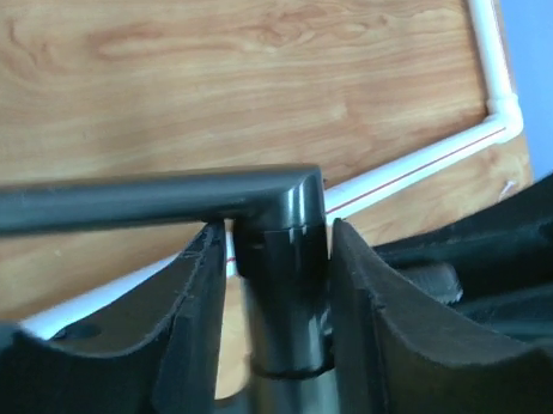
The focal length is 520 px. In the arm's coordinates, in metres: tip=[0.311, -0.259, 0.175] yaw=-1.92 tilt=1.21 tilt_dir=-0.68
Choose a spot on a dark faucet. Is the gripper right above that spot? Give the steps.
Dark faucet: at (281, 273)
Spot straight below the gripper: (278, 230)
Error right in the image ~ -0.004 m
Error up in the image ~ -0.012 m
Image right, in the arm's axes = (cos(yaw), sin(yaw)) = (cos(-1.92), sin(-1.92)) = (-0.342, -0.940)
Image up, in the arm's axes = (-sin(yaw), cos(yaw)) = (0.940, -0.342)
Move = error right * image right + error up * image up = -0.004 * (-0.342, -0.940) + (-0.012) * (0.940, -0.342) = (-0.010, 0.008) m
Goal = tip + move = (0.311, -0.259) + (-0.010, 0.008) = (0.301, -0.251) m
Length of the move = sqrt((-0.010)**2 + 0.008**2) = 0.013 m
Lined up (within 0.02 m)? 0.013 < 0.02, so yes
